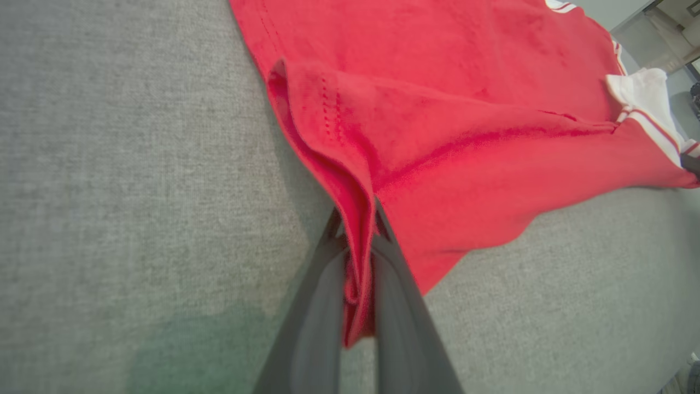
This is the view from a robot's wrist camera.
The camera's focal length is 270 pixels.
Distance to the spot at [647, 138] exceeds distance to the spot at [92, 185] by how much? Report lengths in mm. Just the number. 144
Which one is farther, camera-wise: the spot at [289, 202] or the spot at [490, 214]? spot at [490, 214]
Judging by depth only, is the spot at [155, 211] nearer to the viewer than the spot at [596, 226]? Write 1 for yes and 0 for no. 1
